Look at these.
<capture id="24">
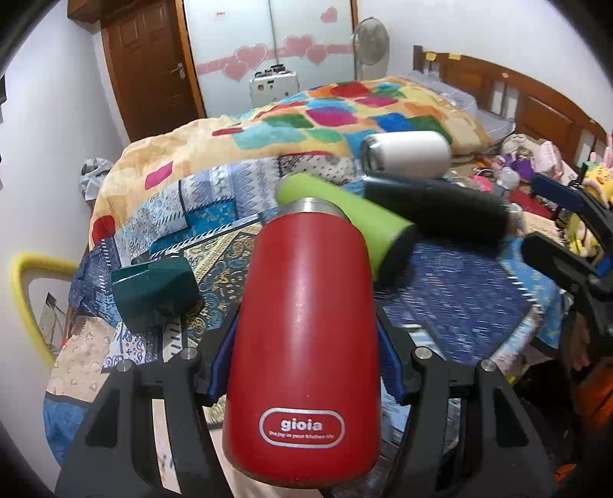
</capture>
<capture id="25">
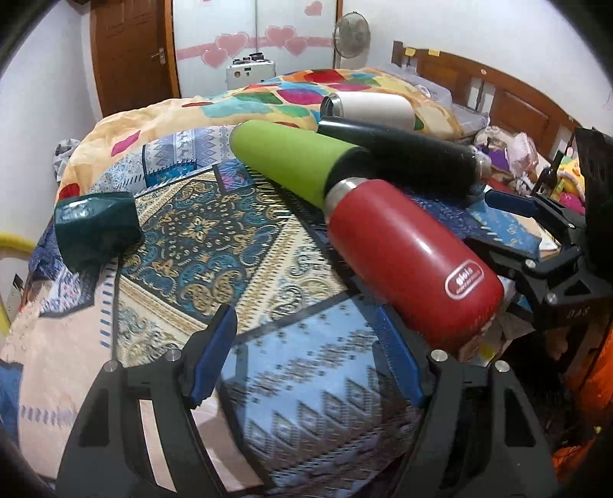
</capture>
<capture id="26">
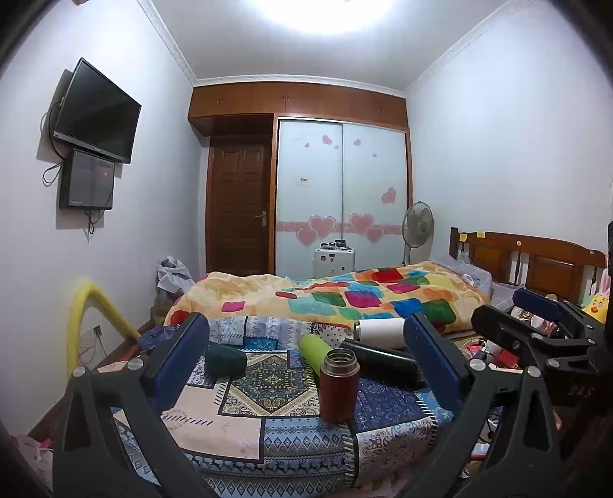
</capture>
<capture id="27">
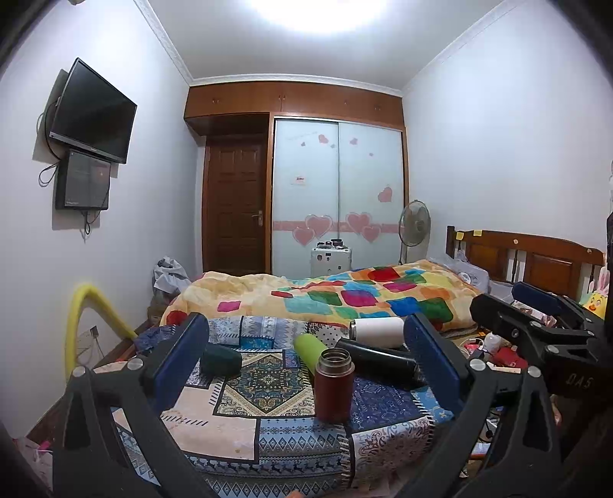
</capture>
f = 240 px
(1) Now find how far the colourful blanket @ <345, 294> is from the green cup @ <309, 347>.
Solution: About 0.598 meters, straight-line.
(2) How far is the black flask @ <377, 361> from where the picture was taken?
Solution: 0.414 meters or so.
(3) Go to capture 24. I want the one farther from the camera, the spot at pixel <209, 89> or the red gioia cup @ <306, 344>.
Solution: My answer is the spot at pixel <209, 89>.
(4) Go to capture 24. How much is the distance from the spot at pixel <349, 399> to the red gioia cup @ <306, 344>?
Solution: approx 0.023 meters
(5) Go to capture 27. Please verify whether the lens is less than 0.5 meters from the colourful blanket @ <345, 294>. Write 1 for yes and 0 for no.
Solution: 0
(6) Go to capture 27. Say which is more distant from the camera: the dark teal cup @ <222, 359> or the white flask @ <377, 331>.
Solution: The white flask is the more distant one.
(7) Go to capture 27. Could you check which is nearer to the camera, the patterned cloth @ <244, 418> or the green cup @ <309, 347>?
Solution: The patterned cloth is closest.
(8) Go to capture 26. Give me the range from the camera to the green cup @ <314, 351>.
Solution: 0.464 meters or so.
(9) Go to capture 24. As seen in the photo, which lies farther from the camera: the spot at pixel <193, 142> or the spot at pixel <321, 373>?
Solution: The spot at pixel <193, 142> is further away.
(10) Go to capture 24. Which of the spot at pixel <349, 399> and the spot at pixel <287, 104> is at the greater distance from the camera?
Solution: The spot at pixel <287, 104> is further away.
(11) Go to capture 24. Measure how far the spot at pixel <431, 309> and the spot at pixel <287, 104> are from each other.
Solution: Around 0.840 meters, point to point.
